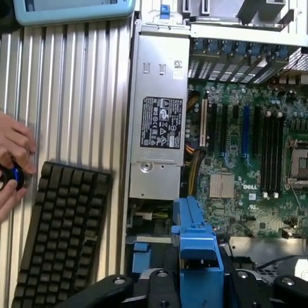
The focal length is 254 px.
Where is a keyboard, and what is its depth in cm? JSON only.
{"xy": [65, 233], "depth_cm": 44.1}
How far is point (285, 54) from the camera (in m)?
0.360
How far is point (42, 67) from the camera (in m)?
0.486
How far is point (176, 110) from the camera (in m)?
0.322
